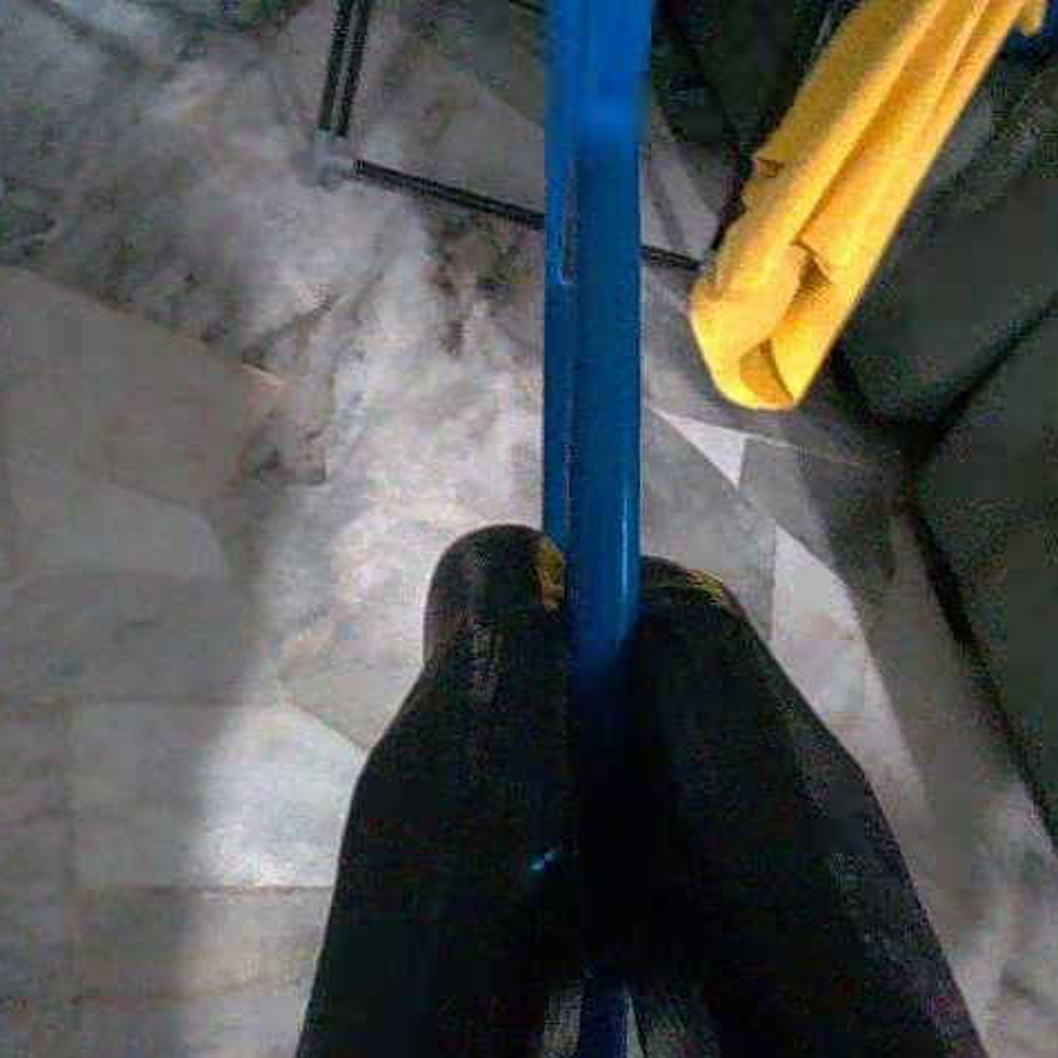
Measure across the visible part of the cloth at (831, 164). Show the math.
Physical span ≈ 12.3 cm
Edges: (775, 129), (903, 210)
Apparent span = √((903 - 775)² + (210 - 129)²) = 151 px
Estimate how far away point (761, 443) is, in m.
1.116
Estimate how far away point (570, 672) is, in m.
0.072
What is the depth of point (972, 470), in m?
0.999
